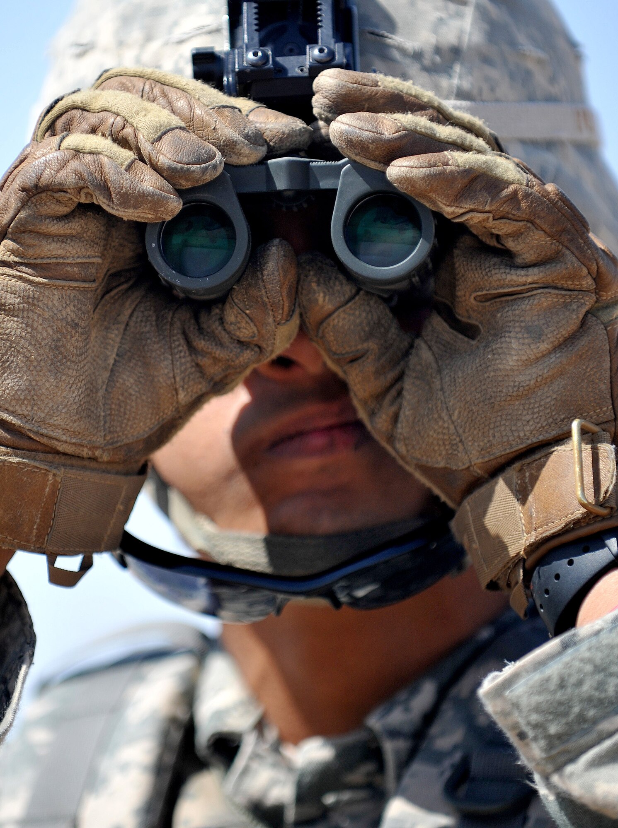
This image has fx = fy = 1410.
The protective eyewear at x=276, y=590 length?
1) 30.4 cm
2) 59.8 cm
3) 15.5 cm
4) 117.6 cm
3
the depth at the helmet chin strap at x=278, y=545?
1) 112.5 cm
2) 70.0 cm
2
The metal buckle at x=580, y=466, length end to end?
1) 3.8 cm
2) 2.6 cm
1
